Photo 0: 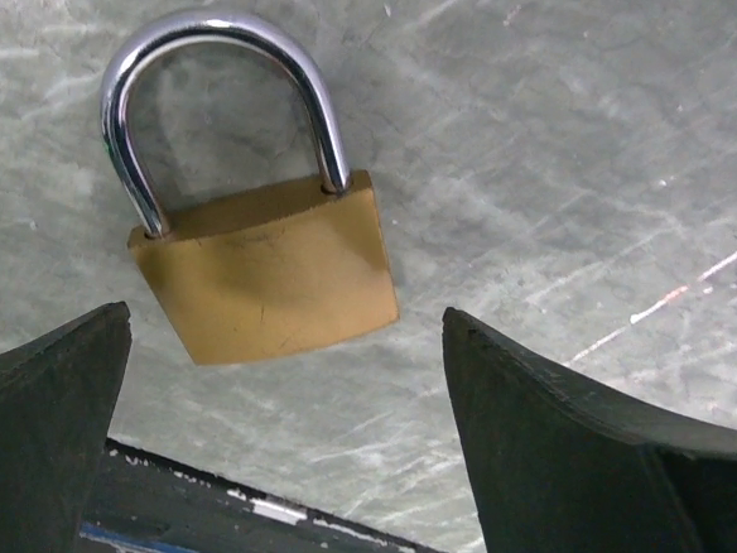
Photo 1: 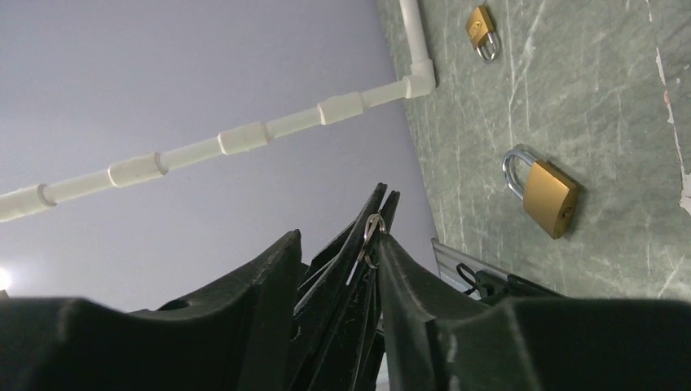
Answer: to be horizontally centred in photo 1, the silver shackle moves left.
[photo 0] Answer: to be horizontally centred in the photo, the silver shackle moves right.
